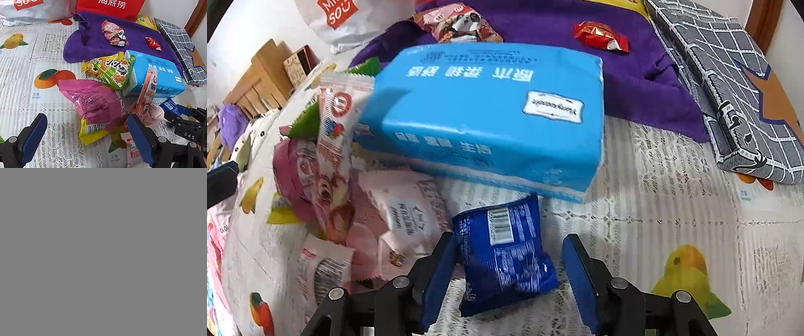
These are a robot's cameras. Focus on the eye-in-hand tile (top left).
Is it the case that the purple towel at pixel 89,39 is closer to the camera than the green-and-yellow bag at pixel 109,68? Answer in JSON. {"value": false}
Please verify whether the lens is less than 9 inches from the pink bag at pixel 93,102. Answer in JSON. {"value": true}
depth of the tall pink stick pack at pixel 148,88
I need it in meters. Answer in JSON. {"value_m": 0.182}
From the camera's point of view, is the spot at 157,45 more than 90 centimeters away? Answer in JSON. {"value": false}
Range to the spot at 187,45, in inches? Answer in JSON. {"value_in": 19.2}
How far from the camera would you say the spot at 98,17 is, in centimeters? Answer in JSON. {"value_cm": 36.7}
